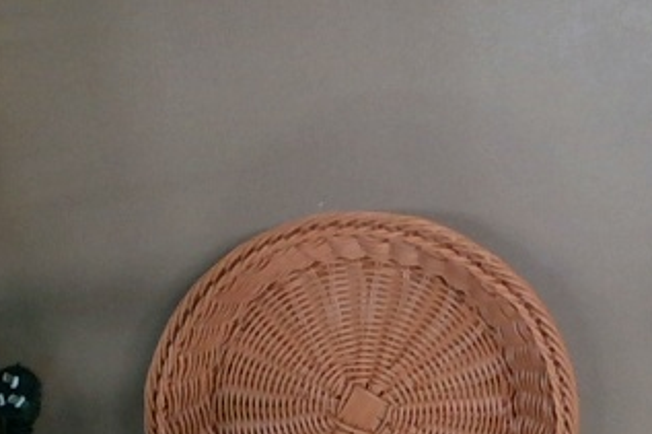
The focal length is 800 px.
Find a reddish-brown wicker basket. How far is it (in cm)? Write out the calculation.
Pixel: (363, 404)
Edges: (147, 416), (576, 416)
Size in pixels = 576 - 147 = 429 px
Physical size: about 28.9 cm
Distance = focal length * physical size / size in pixels = 800 * 28.9 / 429 = 53.9 cm
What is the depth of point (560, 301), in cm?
57.8
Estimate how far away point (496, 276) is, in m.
0.52
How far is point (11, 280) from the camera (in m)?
0.58
